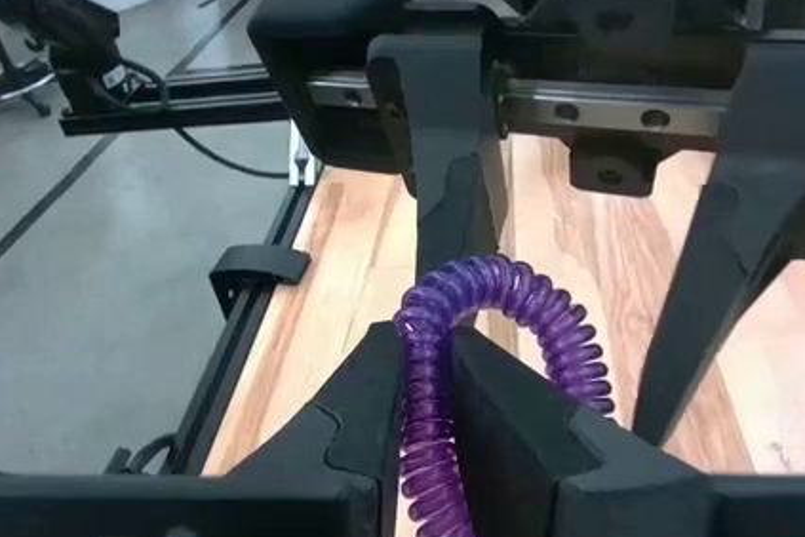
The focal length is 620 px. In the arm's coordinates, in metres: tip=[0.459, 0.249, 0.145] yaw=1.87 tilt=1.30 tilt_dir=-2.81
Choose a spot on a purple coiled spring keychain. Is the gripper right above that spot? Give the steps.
Purple coiled spring keychain: at (488, 282)
Going straight down, the gripper lands at: (427, 346)
Offset right in the image ≈ 0.012 m
Offset up in the image ≈ 0.010 m
Image right, in the arm's axes = (cos(yaw), sin(yaw)) = (cos(1.87), sin(1.87)) = (-0.295, 0.956)
Image up, in the arm's axes = (-sin(yaw), cos(yaw)) = (-0.956, -0.295)
Move = offset right × image right + offset up × image up = 0.012 × (-0.295, 0.956) + 0.010 × (-0.956, -0.295) = (-0.013, 0.009) m
Goal = tip + move = (0.459, 0.249) + (-0.013, 0.009) = (0.446, 0.258) m
Distance to move = √((-0.013)² + 0.009²) = 0.016 m
Lined up (within 0.02 m)? 0.016 < 0.02, so yes
